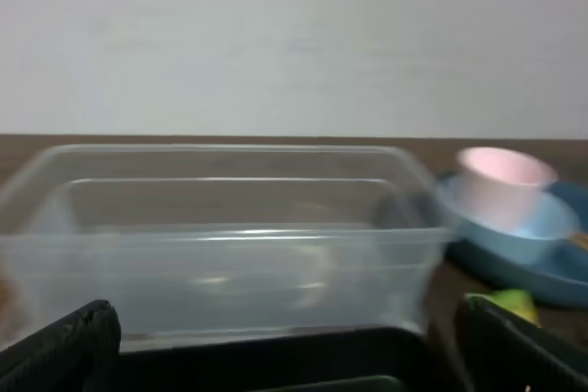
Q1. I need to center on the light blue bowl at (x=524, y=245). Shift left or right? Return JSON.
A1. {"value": "right"}

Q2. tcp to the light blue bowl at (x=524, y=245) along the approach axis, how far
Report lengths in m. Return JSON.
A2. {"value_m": 0.203}

